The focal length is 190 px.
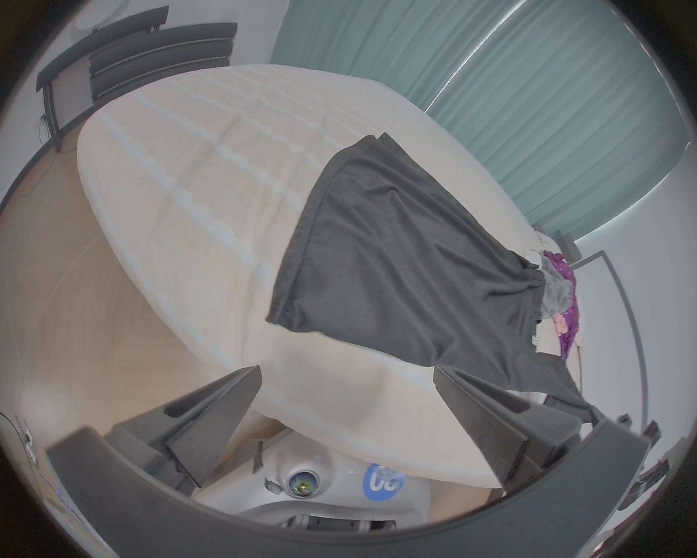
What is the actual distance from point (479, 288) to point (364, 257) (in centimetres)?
20.8

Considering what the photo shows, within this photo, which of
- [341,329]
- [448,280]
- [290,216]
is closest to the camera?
[341,329]

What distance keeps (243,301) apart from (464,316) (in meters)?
0.246

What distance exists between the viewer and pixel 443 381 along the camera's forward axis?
80mm

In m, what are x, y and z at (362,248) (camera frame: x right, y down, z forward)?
(0.015, -0.030, 0.186)

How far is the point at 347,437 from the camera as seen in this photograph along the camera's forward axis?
0.410 feet

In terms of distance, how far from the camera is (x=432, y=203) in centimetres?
29.1

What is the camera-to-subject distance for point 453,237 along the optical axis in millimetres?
279

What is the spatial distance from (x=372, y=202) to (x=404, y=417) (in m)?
0.233

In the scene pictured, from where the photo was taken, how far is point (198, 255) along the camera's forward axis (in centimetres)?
12.5

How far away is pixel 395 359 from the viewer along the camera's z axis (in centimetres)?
15.5

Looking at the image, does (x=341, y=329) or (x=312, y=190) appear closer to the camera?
(x=341, y=329)

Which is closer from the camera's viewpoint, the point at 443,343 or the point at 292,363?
the point at 292,363

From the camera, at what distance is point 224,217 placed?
0.144m

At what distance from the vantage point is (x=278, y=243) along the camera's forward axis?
156 millimetres

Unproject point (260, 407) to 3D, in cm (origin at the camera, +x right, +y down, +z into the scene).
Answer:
(-6.5, 9.5, 11.4)

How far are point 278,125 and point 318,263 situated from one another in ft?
0.781

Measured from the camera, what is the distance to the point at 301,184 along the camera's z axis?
0.193m

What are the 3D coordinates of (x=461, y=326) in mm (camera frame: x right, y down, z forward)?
(139, 58, 203)

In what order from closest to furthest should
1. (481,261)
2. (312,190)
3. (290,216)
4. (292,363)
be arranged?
(292,363)
(290,216)
(312,190)
(481,261)

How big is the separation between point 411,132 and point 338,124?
0.311 m

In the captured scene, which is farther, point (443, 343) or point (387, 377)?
point (443, 343)

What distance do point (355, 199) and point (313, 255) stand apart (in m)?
0.098
